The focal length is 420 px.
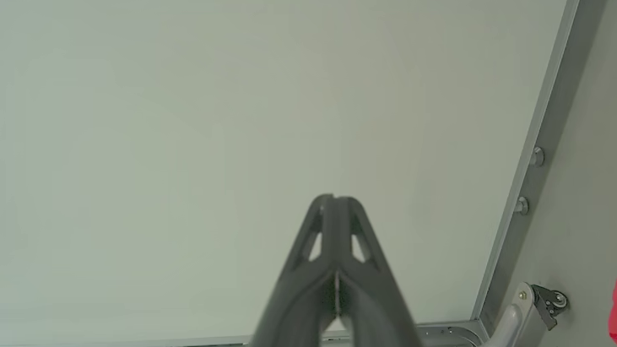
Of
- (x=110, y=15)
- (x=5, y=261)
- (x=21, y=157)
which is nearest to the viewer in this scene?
(x=110, y=15)

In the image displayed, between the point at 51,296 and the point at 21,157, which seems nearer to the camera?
the point at 21,157

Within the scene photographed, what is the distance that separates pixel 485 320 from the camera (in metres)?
0.934

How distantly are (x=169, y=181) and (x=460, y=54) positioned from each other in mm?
506

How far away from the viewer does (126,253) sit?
29.73 inches

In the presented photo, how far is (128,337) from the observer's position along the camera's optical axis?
34.16 inches

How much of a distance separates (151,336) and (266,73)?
23.90 inches

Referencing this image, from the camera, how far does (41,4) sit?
1.789 ft

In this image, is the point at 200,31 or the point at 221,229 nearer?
the point at 200,31

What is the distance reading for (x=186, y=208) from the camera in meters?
0.722

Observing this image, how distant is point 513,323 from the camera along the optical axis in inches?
29.52

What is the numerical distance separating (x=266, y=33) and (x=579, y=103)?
0.529 metres

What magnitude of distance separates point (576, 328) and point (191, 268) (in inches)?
27.32

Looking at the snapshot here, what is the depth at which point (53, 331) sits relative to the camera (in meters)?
0.838

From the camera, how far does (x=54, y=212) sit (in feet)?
2.283

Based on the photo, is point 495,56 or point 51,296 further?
point 51,296

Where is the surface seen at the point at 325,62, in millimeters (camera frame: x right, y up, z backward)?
(26, 168, -623)

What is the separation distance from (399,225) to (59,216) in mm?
597

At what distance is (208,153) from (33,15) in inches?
11.71

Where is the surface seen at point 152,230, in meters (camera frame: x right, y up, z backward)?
(-0.273, -0.101, -0.736)

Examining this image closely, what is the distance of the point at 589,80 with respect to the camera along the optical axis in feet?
2.138

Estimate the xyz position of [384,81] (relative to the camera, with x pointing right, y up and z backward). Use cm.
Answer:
(11.9, 14.4, -64.3)

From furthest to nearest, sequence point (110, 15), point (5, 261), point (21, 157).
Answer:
point (5, 261), point (21, 157), point (110, 15)
